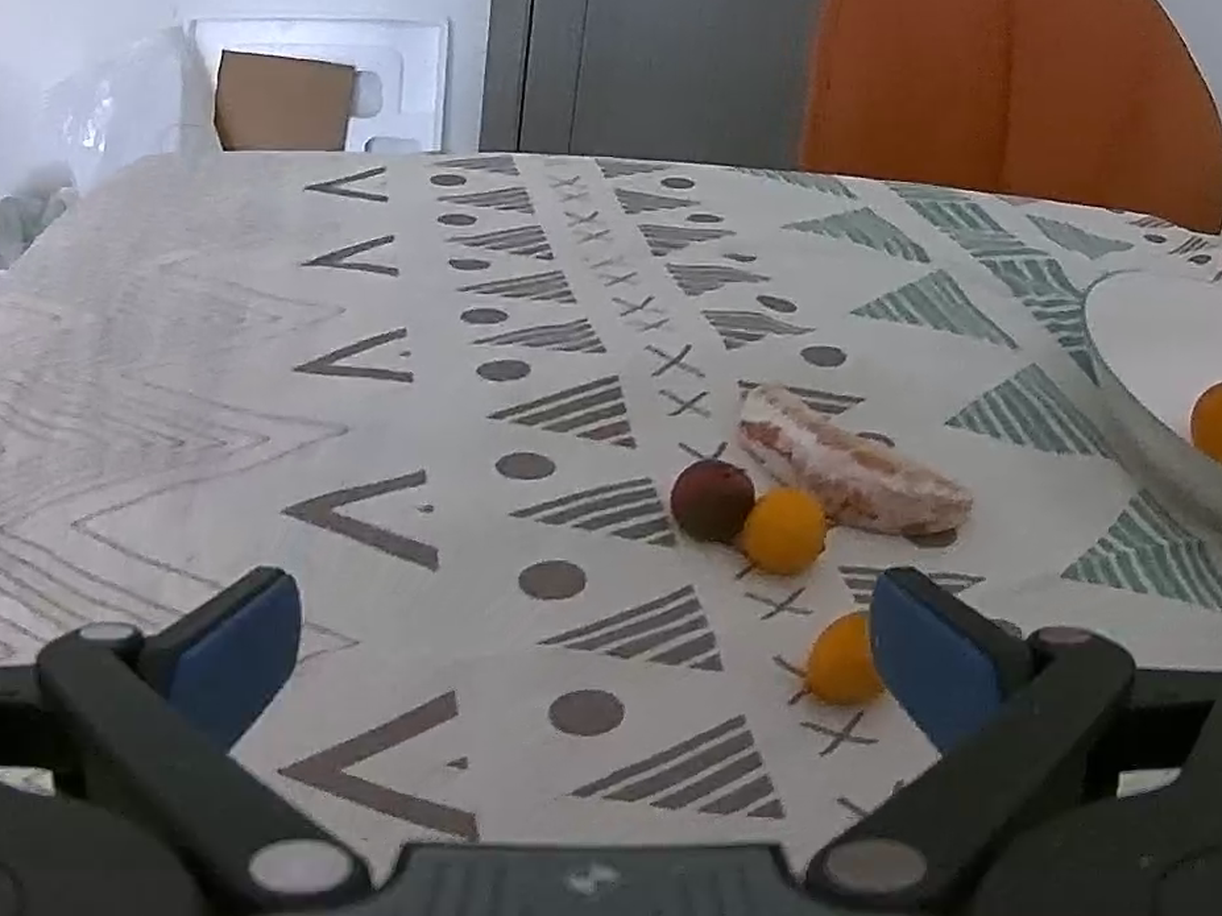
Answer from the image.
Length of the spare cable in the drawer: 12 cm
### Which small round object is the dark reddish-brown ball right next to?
The dark reddish-brown ball is right next to a small yellow-orange ball.

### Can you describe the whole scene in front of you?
Your open gripper, with blue pads inside its jaws, is facing a table covered with a patterned white cloth. On the cloth are several small round objects, a long pale and reddish-brown item, and part of a white dish at the right edge. Behind the table you can see an orange chair back, a grey panel and some white packaging with a brown piece in it.

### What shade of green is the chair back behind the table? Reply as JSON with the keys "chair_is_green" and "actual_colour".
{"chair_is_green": false, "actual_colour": "orange"}

### depth from camera for the object at column 713, row 500
Use millimetres. Reply in plain English.
Estimated at 285mm.

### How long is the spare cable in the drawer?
The spare cable in the drawer is 12 cm long.

### For a two-finger grasp, how wide is the object at column 713, row 500 (millimetres)? Reply in plain English.
My estimate is 24mm.

